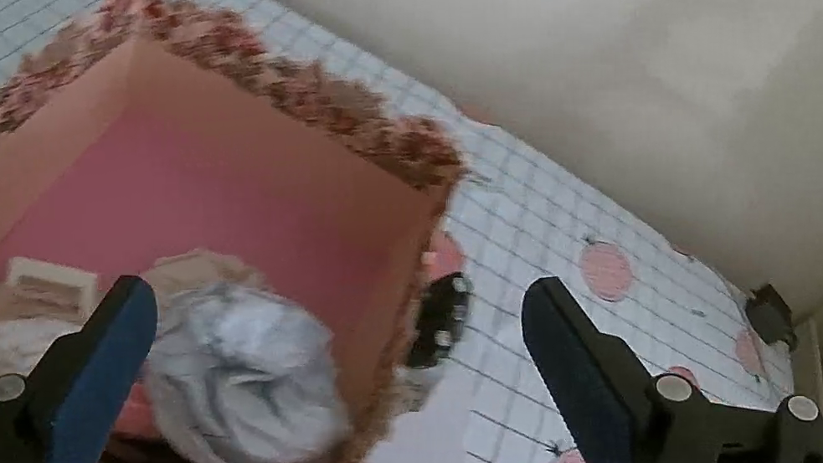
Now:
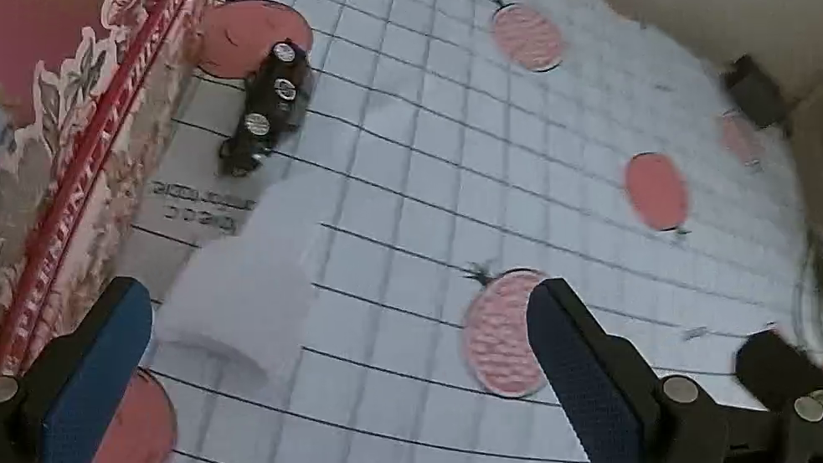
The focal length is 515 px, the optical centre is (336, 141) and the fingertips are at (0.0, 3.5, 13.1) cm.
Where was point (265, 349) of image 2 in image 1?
out of view
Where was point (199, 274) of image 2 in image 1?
[397, 436]
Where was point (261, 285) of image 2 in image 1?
[436, 447]
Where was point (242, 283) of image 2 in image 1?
[422, 444]
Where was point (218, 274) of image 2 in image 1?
[408, 437]
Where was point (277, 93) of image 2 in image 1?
[452, 315]
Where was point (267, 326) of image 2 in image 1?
out of view
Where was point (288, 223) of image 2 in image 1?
[446, 405]
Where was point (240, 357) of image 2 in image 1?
out of view
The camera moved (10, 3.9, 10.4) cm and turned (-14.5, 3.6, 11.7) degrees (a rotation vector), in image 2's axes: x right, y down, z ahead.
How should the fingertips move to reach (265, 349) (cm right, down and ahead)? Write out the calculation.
Match in image 1: out of view, so can't triangulate
Estimated depth ≈ 19.0 cm
Right of the camera ≈ -2.8 cm
Down from the camera ≈ 8.2 cm
From the fingertips = (right, down, depth) - fingertips = (-2.8, 8.2, 19.0) - (0.0, 3.5, 13.1) = (-2.8, 4.7, 5.9) cm
Between the fingers? no
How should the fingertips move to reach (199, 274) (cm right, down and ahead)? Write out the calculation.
Match in image 1: (397, 436)
Lens distortion: too large to triangulate
Estimated depth ≈ 20.1 cm
Right of the camera ≈ -5.6 cm
Down from the camera ≈ 5.4 cm
From the fingertips = (right, down, depth) - fingertips = (-5.6, 5.4, 20.1) - (0.0, 3.5, 13.1) = (-5.6, 1.9, 7.0) cm
Between the fingers? no
